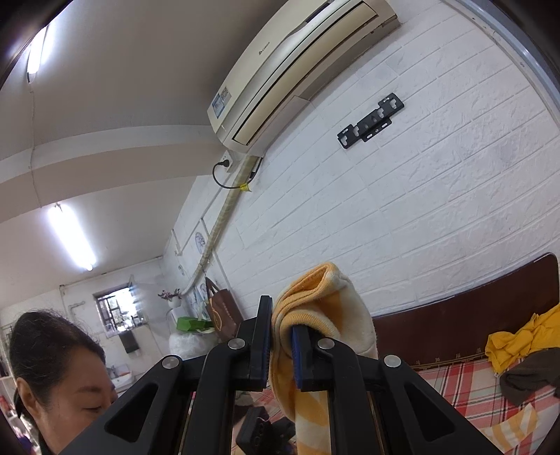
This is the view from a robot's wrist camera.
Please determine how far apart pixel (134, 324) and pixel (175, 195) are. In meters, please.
They're about 1.630 meters apart.
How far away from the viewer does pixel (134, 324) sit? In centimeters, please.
I'd estimate 190.3 centimeters.
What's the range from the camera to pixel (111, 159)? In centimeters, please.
Roughly 64.6 centimeters.
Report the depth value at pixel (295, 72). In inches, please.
The depth is 20.1 inches.
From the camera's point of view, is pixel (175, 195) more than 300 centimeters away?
No.
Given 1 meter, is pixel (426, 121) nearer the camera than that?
Yes.
